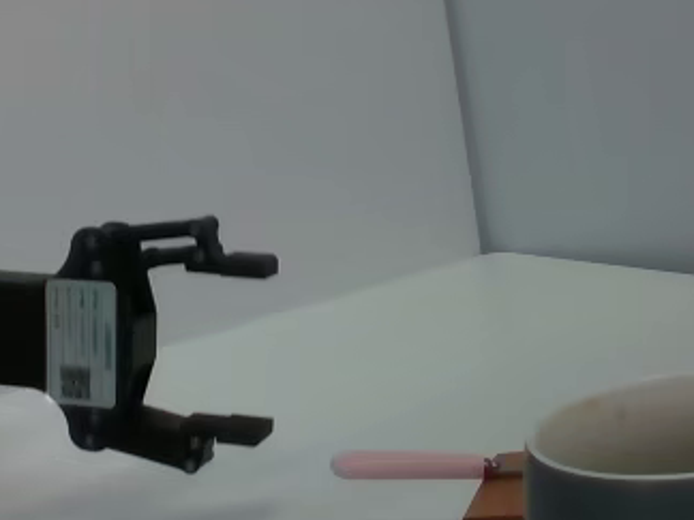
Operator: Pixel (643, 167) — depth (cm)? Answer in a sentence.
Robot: The camera is separated from pixel (643, 167) by 90.4 centimeters.
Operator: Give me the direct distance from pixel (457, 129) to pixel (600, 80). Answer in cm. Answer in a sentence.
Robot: As the crow flies, pixel (457, 129) to pixel (600, 80) is 14.6 centimeters.
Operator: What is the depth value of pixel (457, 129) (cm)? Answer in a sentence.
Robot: Pixel (457, 129) is at a depth of 102.7 centimeters.
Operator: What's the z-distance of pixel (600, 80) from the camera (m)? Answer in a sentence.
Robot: From the viewpoint of this photo, pixel (600, 80) is 0.914 meters away.
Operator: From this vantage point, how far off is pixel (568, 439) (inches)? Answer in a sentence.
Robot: Pixel (568, 439) has a depth from the camera of 13.6 inches.
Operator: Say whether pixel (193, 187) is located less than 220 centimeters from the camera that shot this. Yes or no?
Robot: yes
